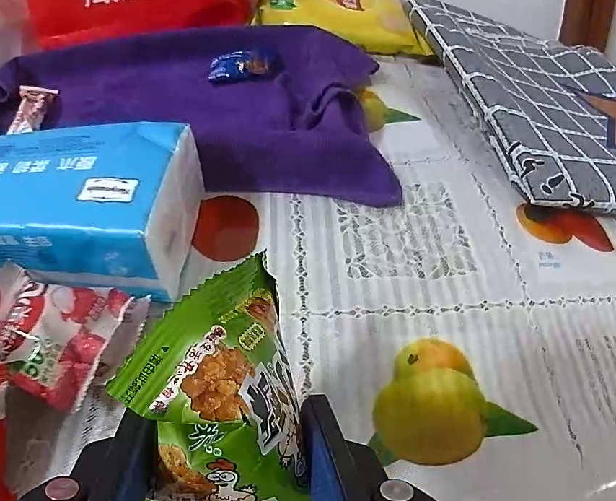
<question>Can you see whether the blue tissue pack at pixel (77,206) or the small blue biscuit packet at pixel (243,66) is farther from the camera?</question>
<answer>small blue biscuit packet</answer>
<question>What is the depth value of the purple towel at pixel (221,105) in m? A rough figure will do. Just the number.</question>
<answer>0.33</answer>
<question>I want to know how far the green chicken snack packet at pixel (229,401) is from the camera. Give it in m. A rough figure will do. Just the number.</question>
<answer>0.08</answer>
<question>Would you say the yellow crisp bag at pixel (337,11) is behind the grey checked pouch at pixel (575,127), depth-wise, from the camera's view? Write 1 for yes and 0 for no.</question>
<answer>1</answer>
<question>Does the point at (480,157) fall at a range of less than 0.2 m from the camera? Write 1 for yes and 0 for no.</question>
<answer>0</answer>
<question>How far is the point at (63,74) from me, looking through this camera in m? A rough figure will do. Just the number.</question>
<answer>0.39</answer>
